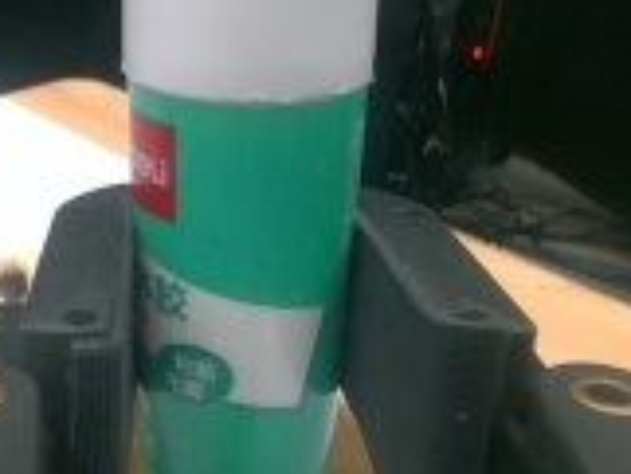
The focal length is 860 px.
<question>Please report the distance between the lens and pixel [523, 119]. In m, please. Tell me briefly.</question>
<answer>1.98 metres from the camera.</answer>
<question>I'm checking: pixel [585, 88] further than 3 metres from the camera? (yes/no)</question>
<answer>no</answer>
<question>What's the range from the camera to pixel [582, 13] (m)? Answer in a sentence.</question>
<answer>I'd estimate 1.80 metres.</answer>
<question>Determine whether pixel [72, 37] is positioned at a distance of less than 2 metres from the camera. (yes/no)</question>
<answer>yes</answer>
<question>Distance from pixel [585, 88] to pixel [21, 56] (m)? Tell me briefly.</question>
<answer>About 1.14 metres.</answer>
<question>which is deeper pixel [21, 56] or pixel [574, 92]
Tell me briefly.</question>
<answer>Pixel [574, 92].</answer>
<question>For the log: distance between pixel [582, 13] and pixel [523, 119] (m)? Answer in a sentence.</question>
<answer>The distance is about 0.27 metres.</answer>
